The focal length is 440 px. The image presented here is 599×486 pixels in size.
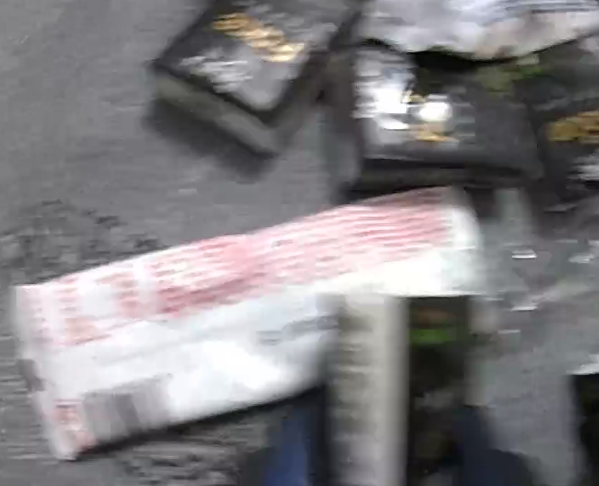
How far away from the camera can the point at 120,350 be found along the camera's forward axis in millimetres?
117

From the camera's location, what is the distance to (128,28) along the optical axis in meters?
0.15

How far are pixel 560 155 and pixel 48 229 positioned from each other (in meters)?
0.18

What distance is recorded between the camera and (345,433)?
10.3 centimetres

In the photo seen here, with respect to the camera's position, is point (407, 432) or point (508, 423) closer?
point (407, 432)

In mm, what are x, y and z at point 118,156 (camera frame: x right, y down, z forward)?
(-62, -30, 137)

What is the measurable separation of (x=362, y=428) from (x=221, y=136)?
101mm

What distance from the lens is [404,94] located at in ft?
0.44

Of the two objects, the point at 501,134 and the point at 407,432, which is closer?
the point at 407,432

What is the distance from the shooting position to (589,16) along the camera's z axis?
14.2cm

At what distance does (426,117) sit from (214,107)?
68 millimetres

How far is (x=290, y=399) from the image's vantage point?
0.12 meters

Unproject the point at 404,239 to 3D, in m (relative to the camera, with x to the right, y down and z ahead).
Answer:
(0.033, -0.001, 0.136)

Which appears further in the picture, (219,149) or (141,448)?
(219,149)

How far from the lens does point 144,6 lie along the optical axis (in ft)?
0.50

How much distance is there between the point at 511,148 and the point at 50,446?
0.597 feet

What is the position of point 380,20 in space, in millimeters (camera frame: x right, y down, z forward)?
(27, -85, 149)

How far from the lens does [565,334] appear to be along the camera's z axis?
0.466ft

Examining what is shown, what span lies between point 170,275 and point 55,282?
3.9cm

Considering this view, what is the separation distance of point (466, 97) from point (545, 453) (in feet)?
0.44

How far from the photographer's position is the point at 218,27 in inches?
5.19
